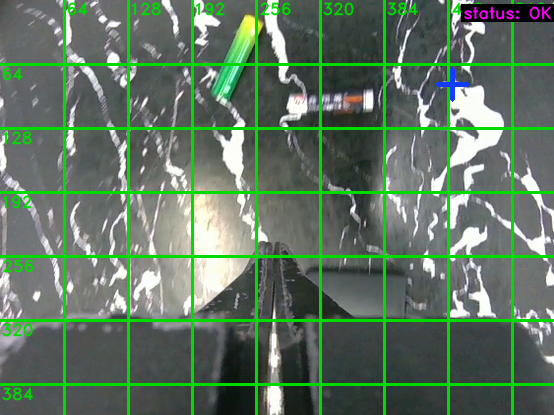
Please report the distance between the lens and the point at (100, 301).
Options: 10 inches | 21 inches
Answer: 10 inches
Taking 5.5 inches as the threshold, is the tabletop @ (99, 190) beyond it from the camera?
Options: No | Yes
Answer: Yes
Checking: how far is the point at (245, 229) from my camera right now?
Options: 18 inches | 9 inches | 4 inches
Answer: 9 inches
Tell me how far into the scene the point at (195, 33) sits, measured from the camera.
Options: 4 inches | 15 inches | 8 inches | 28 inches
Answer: 8 inches
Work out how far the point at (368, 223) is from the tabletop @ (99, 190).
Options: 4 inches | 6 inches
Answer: 6 inches
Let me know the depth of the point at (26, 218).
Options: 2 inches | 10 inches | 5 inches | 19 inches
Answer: 10 inches
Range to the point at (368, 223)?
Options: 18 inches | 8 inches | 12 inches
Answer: 8 inches
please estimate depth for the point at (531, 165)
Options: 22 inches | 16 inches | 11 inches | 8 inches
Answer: 8 inches
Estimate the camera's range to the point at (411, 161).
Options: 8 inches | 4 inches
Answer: 8 inches
